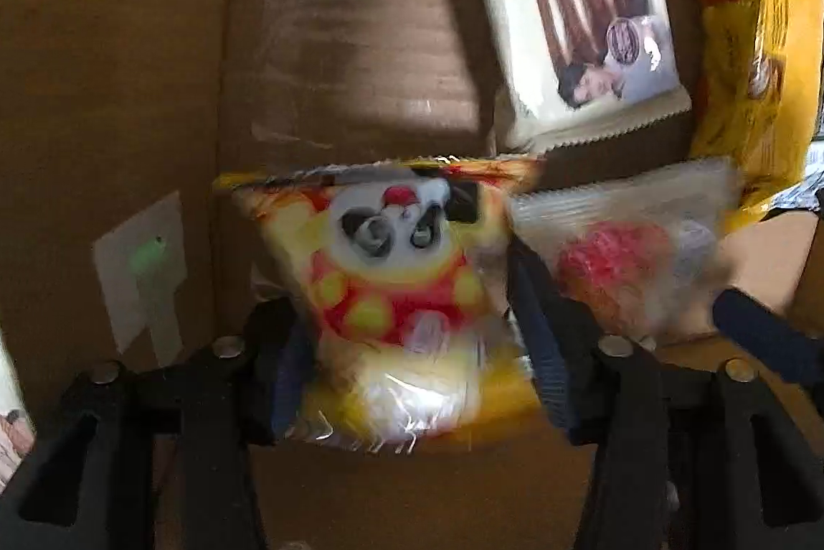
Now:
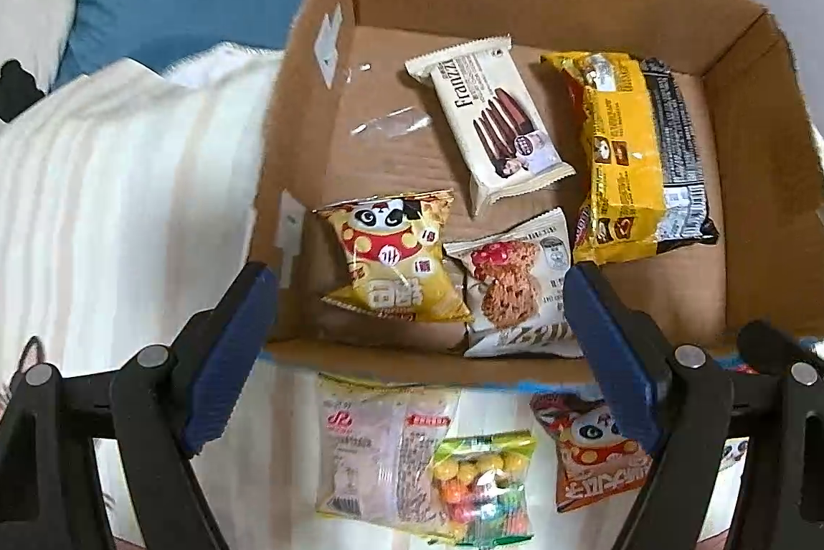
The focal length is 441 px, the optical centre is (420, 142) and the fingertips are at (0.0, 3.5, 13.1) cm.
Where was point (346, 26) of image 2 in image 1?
out of view
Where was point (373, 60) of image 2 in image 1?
out of view
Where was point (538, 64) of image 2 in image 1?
out of view
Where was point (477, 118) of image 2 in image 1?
out of view
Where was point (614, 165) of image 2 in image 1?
[767, 103]
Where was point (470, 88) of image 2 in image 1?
out of view
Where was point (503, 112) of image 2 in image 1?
out of view
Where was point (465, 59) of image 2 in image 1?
out of view
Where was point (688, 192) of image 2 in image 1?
out of view
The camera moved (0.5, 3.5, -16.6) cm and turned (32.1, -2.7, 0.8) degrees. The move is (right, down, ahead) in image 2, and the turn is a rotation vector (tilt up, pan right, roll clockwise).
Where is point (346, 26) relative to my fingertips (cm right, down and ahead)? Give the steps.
Same point in image 1: out of view, so can't triangulate
Depth by eye ≈ 31.1 cm
Right of the camera ≈ -5.4 cm
Down from the camera ≈ -8.5 cm
From the fingertips = (right, down, depth) - fingertips = (-5.4, -8.5, 31.1) - (0.0, 3.5, 13.1) = (-5.4, -12.0, 18.0) cm
Is that point where the fingertips would close? no
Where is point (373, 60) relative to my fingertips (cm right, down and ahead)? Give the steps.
Same point in image 1: out of view, so can't triangulate
Depth by eye ≈ 33.6 cm
Right of the camera = (x - centre x) · depth / focal length = (373 - 420) · 33.6 / 441 = -3.6 cm
Down from the camera = (y - centre y) · depth / focal length = (60 - 142) · 33.6 / 441 = -6.2 cm
From the fingertips = (right, down, depth) - fingertips = (-3.6, -6.2, 33.6) - (0.0, 3.5, 13.1) = (-3.6, -9.7, 20.5) cm
Is that point where the fingertips would close? no
